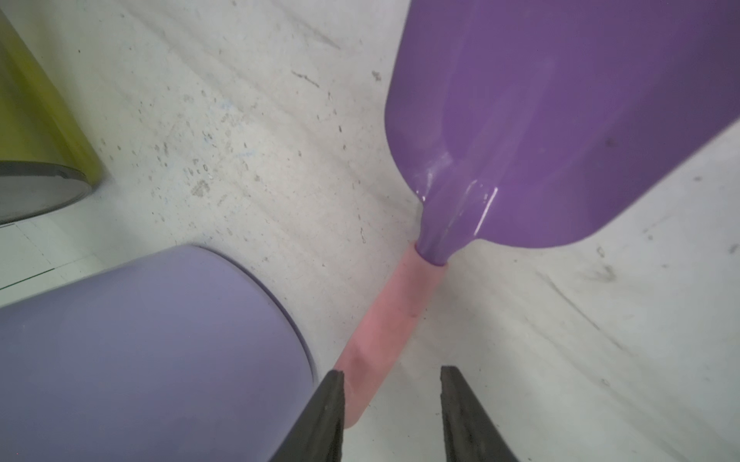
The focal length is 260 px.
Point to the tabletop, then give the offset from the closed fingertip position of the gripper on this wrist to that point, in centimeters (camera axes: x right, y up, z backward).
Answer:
[248, 132], offset (-6.1, 9.3, -2.1)

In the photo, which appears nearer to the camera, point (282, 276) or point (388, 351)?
point (388, 351)

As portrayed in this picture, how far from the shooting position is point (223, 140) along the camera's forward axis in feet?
0.407

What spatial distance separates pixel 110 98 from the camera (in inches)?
5.73

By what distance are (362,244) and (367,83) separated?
5.9cm

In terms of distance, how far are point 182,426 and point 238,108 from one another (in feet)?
0.404

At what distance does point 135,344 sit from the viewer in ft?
0.353

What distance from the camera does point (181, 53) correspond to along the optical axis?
0.114m

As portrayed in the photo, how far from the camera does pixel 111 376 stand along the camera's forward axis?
0.322ft

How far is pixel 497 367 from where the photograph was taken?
0.111 meters

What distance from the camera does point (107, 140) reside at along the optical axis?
0.162m

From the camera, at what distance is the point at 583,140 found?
0.071 meters

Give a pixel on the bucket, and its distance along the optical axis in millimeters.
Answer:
(140, 340), 109 millimeters

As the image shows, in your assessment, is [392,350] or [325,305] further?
[325,305]

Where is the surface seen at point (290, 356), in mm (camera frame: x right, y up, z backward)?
(-54, -68, -152)

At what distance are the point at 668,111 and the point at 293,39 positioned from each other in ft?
0.365

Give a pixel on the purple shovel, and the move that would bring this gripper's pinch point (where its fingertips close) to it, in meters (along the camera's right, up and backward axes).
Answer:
(560, 120), offset (0.049, 0.079, 0.024)

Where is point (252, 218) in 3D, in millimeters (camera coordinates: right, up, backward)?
(-69, 7, -138)

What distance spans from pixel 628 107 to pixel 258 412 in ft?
0.578
